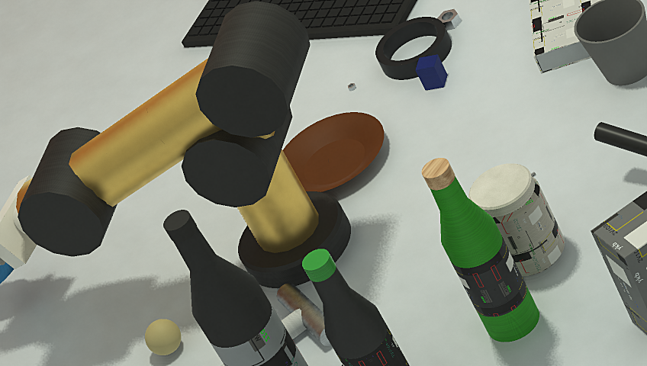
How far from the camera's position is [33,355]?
2.525m

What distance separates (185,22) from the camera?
297.1cm

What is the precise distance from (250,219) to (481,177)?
30.2 centimetres

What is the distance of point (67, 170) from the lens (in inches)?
93.16

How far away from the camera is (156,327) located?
2394 millimetres

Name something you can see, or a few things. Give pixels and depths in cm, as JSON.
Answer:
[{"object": "ball", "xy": [162, 337], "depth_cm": 238.9}, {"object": "bottle", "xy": [351, 317], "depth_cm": 207.4}]

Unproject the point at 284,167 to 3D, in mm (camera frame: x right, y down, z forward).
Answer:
(-45, -18, 2369)

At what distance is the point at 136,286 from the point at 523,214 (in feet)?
1.875

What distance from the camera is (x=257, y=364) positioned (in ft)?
7.058

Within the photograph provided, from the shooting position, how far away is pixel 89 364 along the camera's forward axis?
2466mm

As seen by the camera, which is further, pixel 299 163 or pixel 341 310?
pixel 299 163

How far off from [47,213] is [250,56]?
0.330m

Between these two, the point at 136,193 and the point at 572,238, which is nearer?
the point at 572,238

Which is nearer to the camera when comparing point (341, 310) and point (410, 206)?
point (341, 310)

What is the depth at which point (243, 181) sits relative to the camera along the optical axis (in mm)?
2323

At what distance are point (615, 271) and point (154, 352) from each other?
605mm

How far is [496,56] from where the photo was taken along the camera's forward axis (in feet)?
8.503

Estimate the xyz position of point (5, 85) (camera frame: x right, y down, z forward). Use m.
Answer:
(-0.473, -0.145, 3.050)
